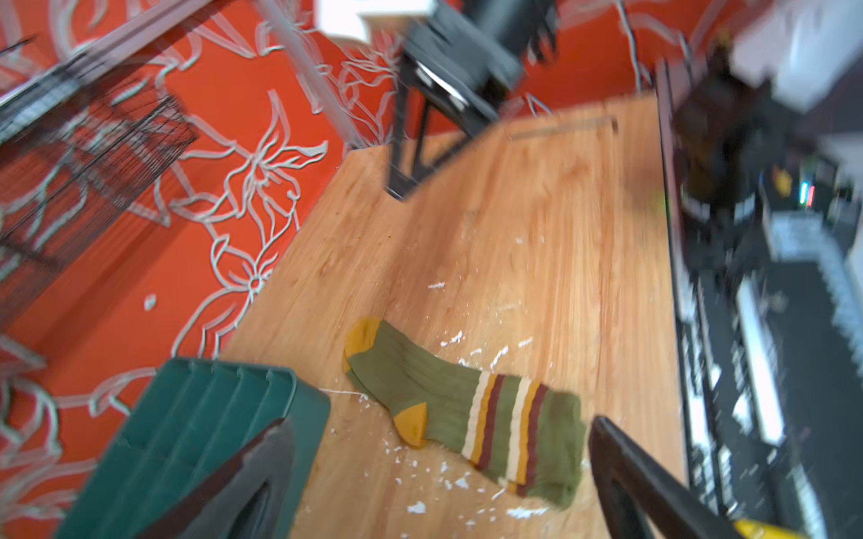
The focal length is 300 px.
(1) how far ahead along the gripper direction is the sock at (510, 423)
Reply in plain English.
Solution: It's 14.9 cm.
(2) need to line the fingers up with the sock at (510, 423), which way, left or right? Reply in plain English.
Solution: right
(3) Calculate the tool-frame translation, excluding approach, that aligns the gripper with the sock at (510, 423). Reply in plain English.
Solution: Move the gripper 7.9 cm to the right and 19.7 cm down.
